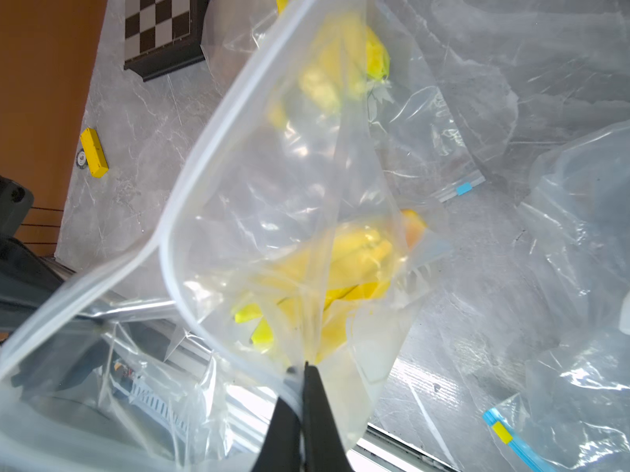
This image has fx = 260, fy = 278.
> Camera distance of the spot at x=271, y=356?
About 10.0 centimeters.
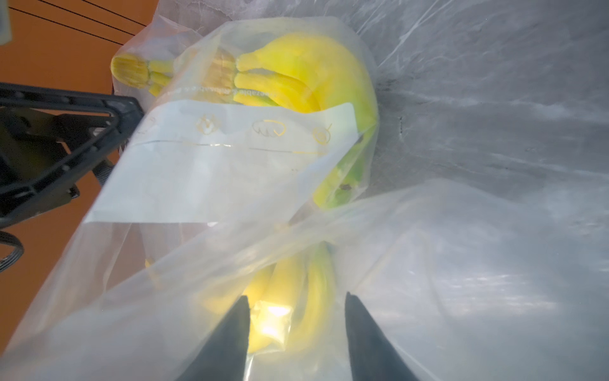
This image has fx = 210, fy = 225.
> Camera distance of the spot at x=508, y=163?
About 14.1 centimeters.
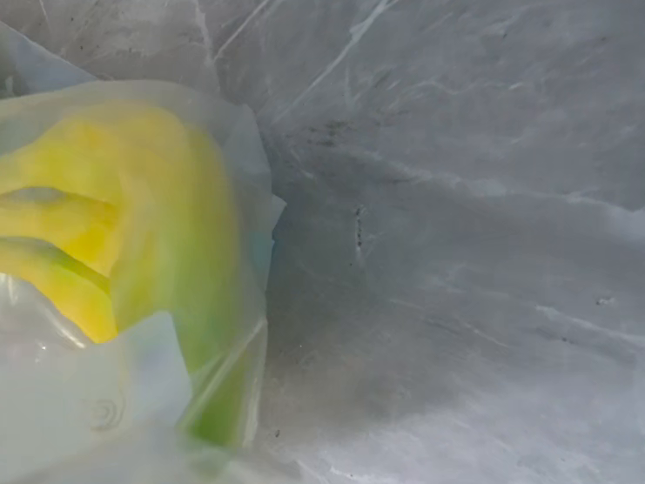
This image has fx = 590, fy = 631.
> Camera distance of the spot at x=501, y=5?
About 19.6 centimeters.
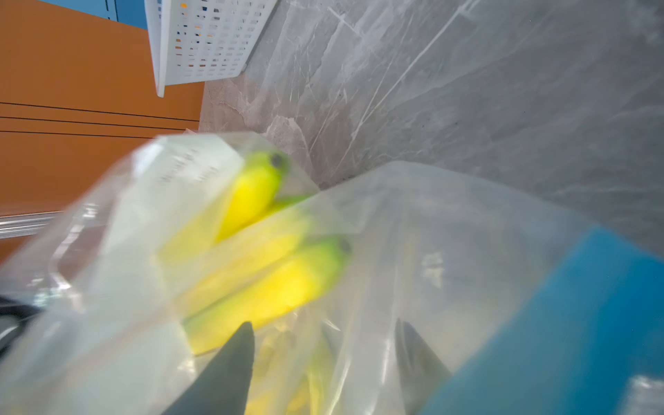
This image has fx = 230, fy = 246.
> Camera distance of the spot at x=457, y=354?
About 12.9 centimeters.
